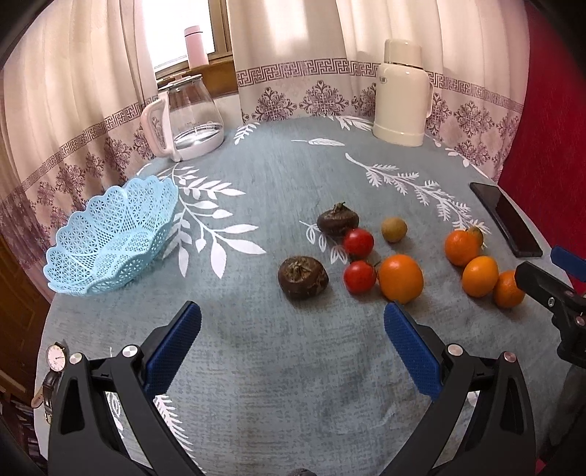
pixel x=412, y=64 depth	300 millimeters
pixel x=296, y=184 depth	315 millimeters
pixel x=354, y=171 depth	327 millimeters
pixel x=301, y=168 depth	348 millimeters
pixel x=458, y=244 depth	175 millimeters
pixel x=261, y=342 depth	157 millimeters
